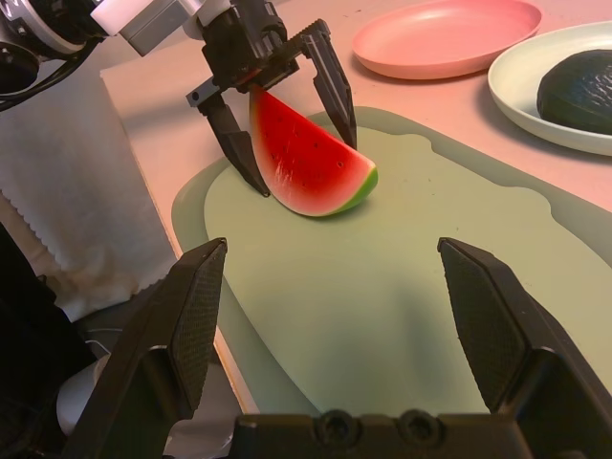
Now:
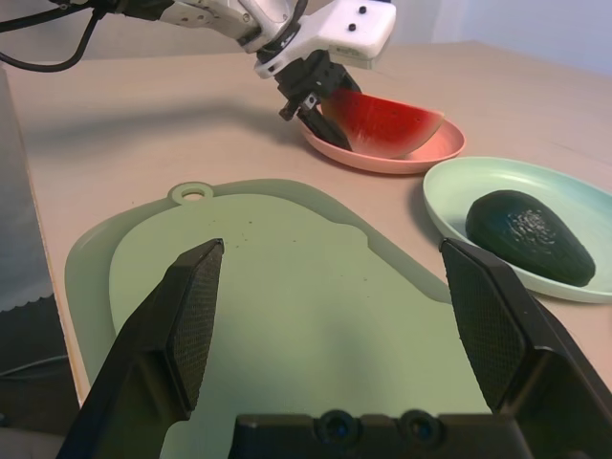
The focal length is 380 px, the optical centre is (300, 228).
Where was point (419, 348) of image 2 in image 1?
[488, 230]
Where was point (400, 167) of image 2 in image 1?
[463, 66]
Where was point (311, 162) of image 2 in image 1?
[370, 85]
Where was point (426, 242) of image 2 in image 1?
[495, 134]
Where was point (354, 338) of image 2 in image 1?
[420, 231]
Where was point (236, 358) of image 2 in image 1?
[314, 260]
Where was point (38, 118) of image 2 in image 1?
[133, 109]
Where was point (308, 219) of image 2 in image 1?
[370, 137]
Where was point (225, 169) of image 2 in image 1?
hidden
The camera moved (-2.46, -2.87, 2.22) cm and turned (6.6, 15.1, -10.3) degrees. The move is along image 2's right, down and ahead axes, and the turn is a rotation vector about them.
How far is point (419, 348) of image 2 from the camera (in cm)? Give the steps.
Match in image 1: (488, 230)
Lens distortion: small
Corrected for the turn = (488, 230) rotated by (-6.6, -15.1, 10.3) degrees = (370, 295)
Shift in y = 295 - 348 = -53 px
Pixels from centre = 295 - 228 = 67 px
Depth = (focal length · move down - pixels from centre · move ahead) / shift = (380 · (-2.87) - 67 · 2.22) / (-53) = (-1090.6 - 148.74) / (-53) = -1239.34 / (-53) = 23.4 cm
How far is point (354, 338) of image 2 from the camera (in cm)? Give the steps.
Match in image 1: (420, 231)
Lens distortion: small
Corrected for the turn = (420, 231) rotated by (-6.6, -15.1, 10.3) degrees = (311, 286)
Shift in y = 286 - 338 = -52 px
Pixels from centre = 286 - 228 = 58 px
Depth = (focal length · move down - pixels from centre · move ahead) / shift = (380 · (-2.87) - 58 · 2.22) / (-52) = (-1090.6 - 128.76) / (-52) = -1219.36 / (-52) = 23.4 cm
